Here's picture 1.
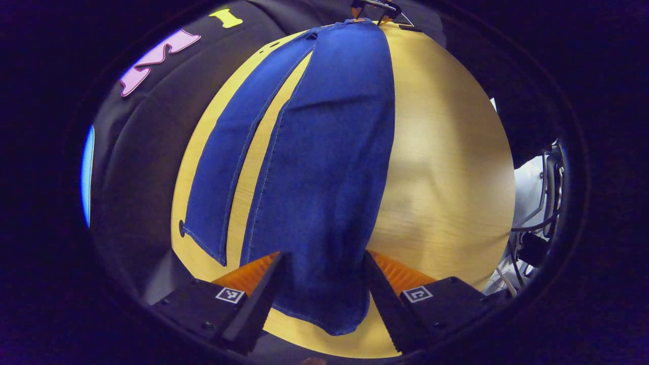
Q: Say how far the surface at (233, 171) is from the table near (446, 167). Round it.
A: 27 centimeters
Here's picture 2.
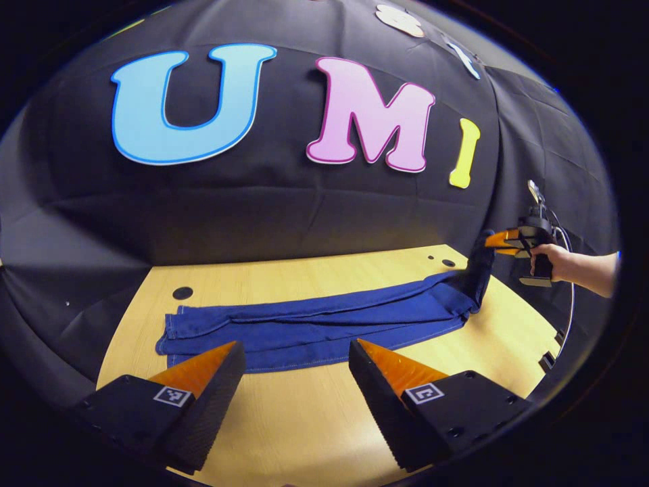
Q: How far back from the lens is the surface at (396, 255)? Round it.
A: 74 centimeters
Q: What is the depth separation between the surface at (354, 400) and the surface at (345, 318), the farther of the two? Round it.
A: 18 centimeters
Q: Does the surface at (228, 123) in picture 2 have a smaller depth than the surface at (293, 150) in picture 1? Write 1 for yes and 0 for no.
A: 0
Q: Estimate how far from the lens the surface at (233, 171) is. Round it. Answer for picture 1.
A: 22 centimeters
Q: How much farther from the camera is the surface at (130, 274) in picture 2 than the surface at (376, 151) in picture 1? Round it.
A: 31 centimeters
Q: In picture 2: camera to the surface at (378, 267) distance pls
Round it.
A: 66 centimeters
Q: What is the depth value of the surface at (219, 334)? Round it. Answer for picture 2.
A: 36 centimeters
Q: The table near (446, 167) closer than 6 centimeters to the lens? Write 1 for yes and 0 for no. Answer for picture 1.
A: 0
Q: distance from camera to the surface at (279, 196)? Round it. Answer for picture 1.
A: 17 centimeters
